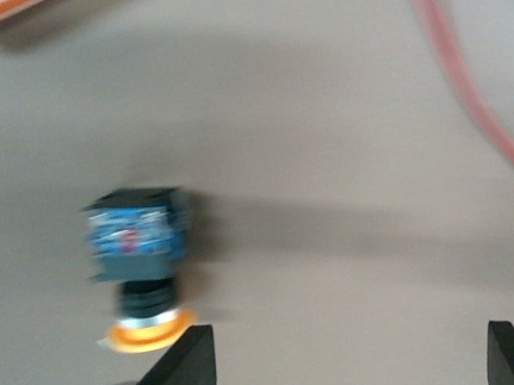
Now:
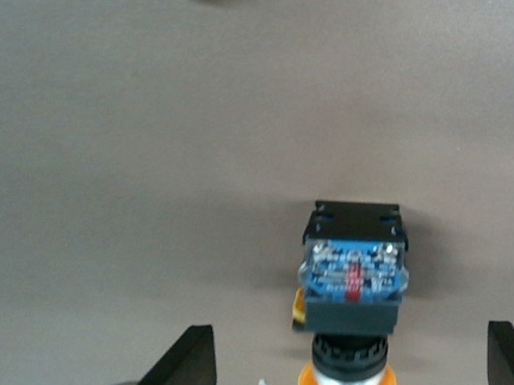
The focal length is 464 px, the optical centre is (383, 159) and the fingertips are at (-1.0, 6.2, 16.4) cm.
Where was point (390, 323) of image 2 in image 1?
[168, 267]
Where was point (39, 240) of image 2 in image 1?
out of view
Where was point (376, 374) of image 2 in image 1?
[168, 309]
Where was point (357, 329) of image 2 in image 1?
[142, 275]
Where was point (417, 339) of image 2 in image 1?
[217, 293]
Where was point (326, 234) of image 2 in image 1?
[101, 205]
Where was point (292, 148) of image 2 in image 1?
[89, 152]
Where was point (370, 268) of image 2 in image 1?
[142, 227]
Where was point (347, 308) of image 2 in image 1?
[129, 258]
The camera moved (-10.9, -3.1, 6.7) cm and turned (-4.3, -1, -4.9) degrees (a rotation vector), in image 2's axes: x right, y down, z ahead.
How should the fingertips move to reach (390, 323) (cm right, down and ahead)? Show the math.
In image 1: (168, 267)
Lens distortion: small
Without the rotation = (168, 267) rotated by (4.3, 1, 4.9) degrees = (174, 212)
Disparity in x = 174 - 390 = -216 px
Pixels from centre = 174 - 383 = -209 px
Depth = (focal length * move right - pixels from centre * move ahead) / disparity = (464 * (-10.9) - (-209) * 6.7) / (-216) = (-5057.6 - (-1400.3)) / (-216) = -3657.3 / (-216) = 16.9 cm
Right of the camera = (x - centre x) * depth / focal length = (390 - 383) * 16.9 / 464 = 0.3 cm
Down from the camera = (y - centre y) * depth / focal length = (323 - 159) * 16.9 / 464 = 6.0 cm
Offset = (right, down, depth) - fingertips = (0.3, 6.0, 16.9) - (-1.0, 6.2, 16.4) = (1.3, -0.2, 0.5) cm
Would closing now pinch that exact spot? yes
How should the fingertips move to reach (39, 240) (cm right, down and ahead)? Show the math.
In image 1: out of view, so can't triangulate
Depth ≈ 17.7 cm
Right of the camera ≈ -13.3 cm
Down from the camera ≈ 3.1 cm
Offset = (right, down, depth) - fingertips = (-13.3, 3.1, 17.7) - (-1.0, 6.2, 16.4) = (-12.3, -3.1, 1.3) cm
Would closing now pinch that exact spot? no
